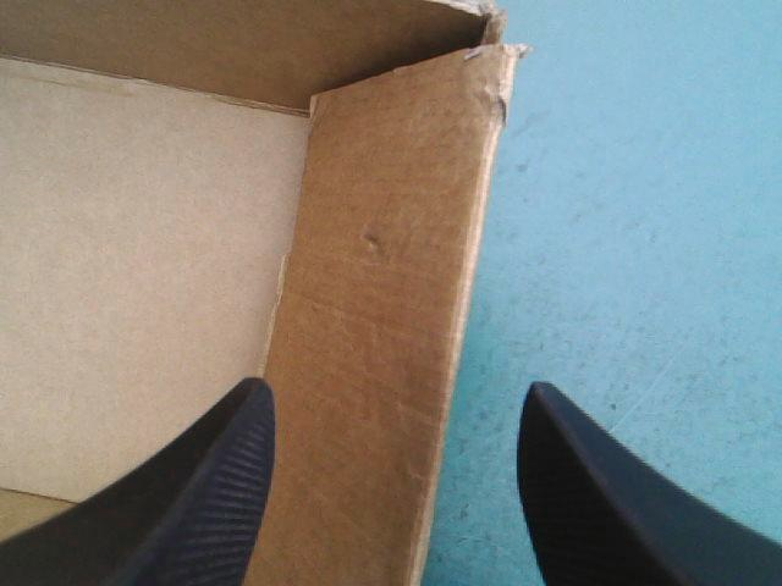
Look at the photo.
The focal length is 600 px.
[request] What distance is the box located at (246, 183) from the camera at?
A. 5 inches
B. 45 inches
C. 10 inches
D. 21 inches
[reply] C. 10 inches
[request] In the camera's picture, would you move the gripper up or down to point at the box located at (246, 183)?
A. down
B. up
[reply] B. up
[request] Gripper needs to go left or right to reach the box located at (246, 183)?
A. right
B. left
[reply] B. left
